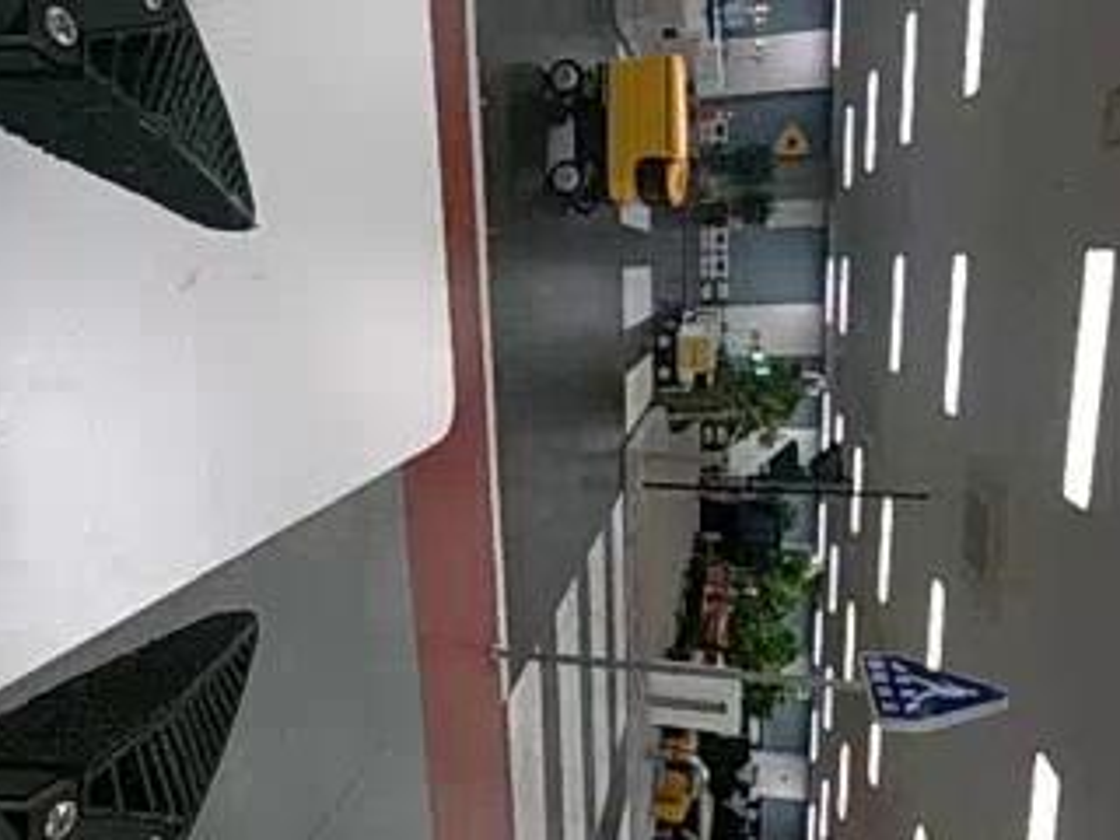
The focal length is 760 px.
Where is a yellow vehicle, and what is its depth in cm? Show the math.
Pixel: (621, 103)
Endpoints: (618, 65), (623, 202)
Size in pixels = √((623 - 618)² + (202 - 65)²) = 137 px
True size ≈ 70.1 cm
Depth = focal length × true size / size in pixels = 760 × 70.1 / 137 = 388.9 cm
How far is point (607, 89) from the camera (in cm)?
408.9
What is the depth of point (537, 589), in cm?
407.7
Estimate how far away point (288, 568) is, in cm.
188.0
